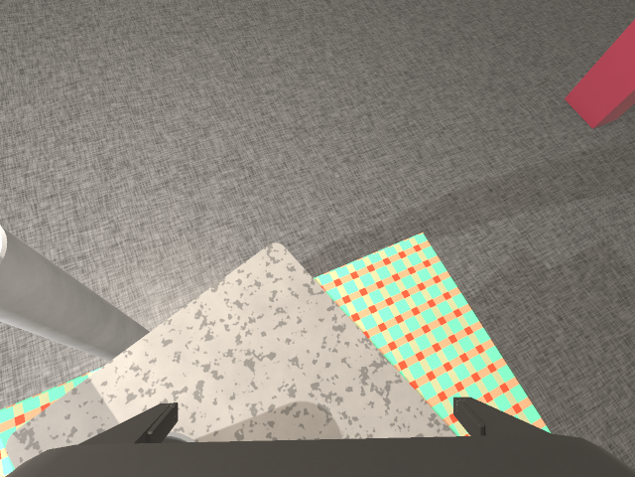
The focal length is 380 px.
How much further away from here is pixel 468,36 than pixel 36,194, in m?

0.60

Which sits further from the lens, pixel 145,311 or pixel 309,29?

pixel 309,29

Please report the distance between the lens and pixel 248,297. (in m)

0.42

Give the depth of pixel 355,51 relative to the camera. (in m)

1.78

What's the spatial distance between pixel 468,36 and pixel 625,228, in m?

1.15

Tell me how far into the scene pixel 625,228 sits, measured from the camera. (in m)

1.48

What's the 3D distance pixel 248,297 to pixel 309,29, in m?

1.76

